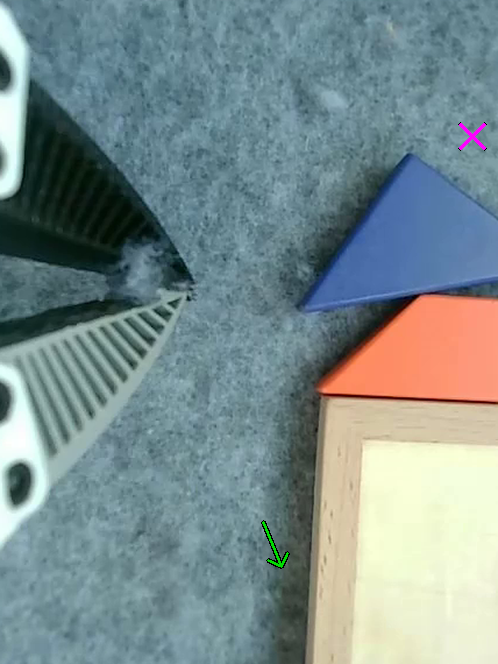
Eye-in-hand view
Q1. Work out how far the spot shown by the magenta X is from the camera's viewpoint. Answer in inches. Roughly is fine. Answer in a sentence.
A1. Its depth is about 5 inches.

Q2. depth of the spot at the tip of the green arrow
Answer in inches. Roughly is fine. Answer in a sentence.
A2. The spot at the tip of the green arrow sits about 5 inches away.

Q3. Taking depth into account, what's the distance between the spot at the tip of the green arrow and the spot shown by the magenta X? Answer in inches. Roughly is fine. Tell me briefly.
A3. Estimated: 5 inches.

